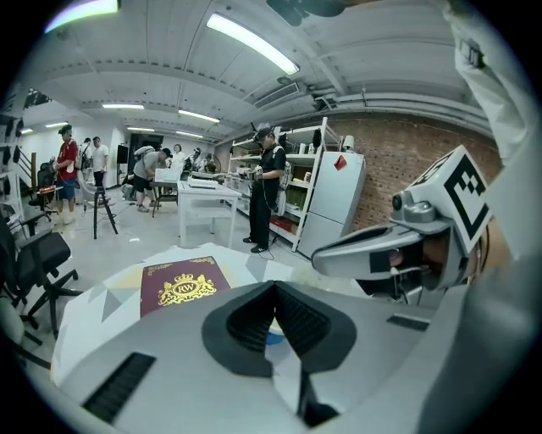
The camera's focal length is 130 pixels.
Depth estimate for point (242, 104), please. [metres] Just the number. 2.64
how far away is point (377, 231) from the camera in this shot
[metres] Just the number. 0.13
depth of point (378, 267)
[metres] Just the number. 0.09
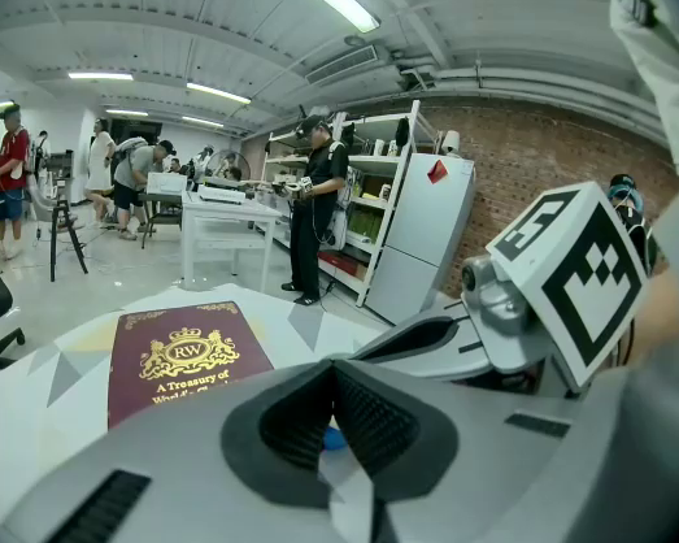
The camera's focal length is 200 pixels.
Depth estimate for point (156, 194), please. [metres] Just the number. 1.58
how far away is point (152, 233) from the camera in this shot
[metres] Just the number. 2.19
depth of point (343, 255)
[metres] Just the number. 2.50
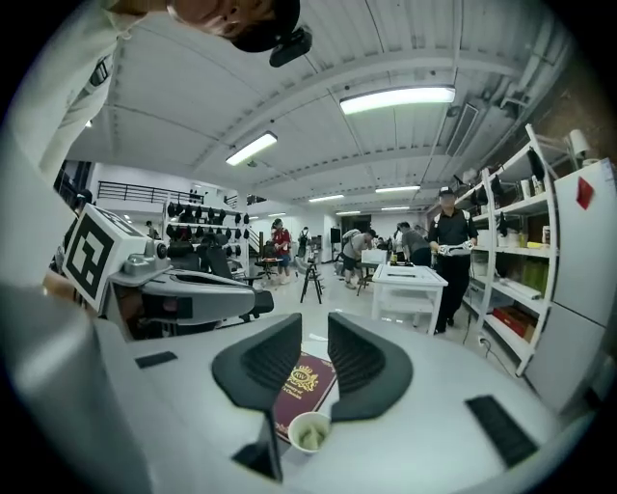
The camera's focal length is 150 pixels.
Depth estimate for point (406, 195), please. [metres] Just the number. 4.15
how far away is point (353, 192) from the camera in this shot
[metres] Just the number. 4.72
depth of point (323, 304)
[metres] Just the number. 2.40
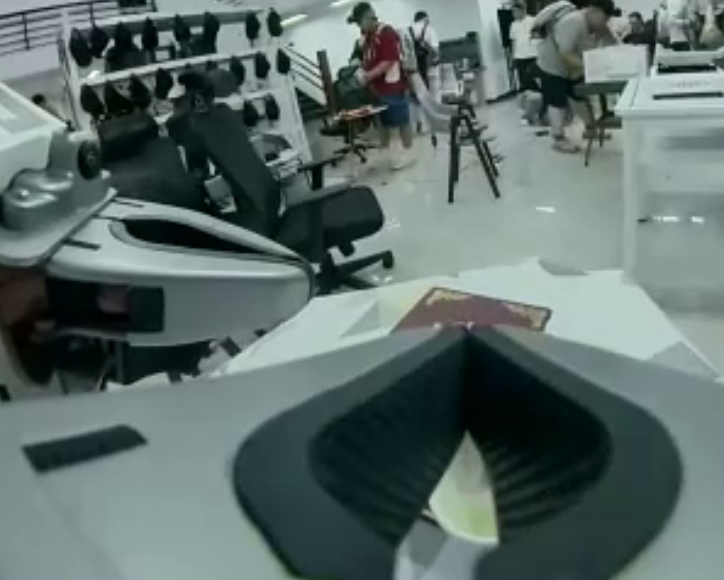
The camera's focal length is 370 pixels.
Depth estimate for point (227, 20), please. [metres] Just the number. 2.91
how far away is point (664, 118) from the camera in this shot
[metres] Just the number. 0.76
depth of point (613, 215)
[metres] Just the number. 1.76
